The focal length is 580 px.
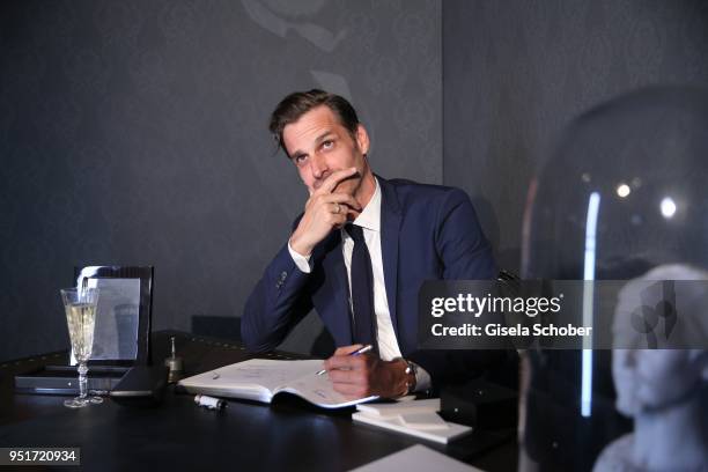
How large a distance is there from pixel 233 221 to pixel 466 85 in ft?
4.38

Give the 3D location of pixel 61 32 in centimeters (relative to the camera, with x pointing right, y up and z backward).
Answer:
(-151, 105, -296)

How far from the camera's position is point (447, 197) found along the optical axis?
164cm

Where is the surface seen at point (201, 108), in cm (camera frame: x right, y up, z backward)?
(-78, 65, -294)

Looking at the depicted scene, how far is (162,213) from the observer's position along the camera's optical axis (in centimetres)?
299

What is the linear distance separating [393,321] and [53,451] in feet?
3.05

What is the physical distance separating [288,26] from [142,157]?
1.01m

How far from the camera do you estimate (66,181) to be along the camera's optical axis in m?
3.01

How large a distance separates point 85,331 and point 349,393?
544mm

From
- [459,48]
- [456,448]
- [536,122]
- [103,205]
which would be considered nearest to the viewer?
[456,448]

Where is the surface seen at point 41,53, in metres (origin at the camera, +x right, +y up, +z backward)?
(-1.62, 0.94, -2.97)

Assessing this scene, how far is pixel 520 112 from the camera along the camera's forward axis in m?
2.06

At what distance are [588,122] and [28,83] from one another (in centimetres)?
313

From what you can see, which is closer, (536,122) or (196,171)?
(536,122)

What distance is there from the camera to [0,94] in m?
2.98

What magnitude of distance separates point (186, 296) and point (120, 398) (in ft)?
6.84

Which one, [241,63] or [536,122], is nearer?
[536,122]

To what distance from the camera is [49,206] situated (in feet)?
9.91

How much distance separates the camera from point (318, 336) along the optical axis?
2.93 m

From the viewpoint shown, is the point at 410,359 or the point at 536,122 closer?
the point at 410,359

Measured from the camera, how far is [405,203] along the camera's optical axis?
1.66 meters

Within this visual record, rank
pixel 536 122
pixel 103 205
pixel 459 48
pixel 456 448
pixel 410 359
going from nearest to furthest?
pixel 456 448, pixel 410 359, pixel 536 122, pixel 459 48, pixel 103 205

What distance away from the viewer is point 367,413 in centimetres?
94
